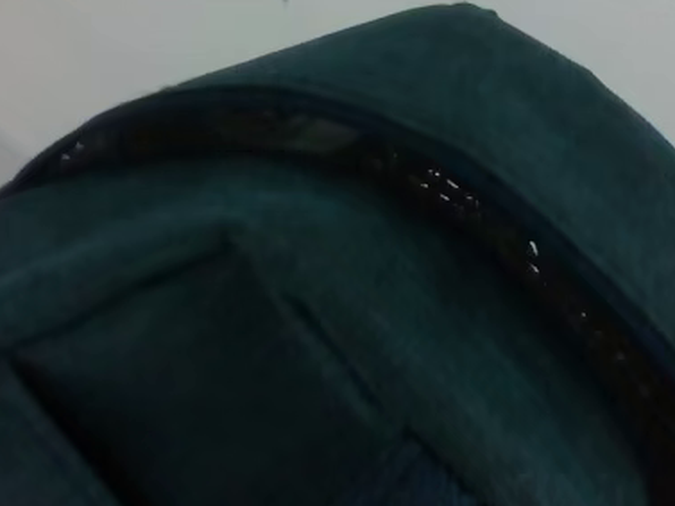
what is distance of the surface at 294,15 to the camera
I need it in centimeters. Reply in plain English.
Measured from the camera, the surface at 294,15 is 43.6 centimetres away.
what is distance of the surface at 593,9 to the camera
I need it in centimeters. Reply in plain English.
Measured from the camera, the surface at 593,9 is 60.5 centimetres away.
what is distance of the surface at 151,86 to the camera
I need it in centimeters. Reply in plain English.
Measured from the camera, the surface at 151,86 is 37.0 centimetres away.
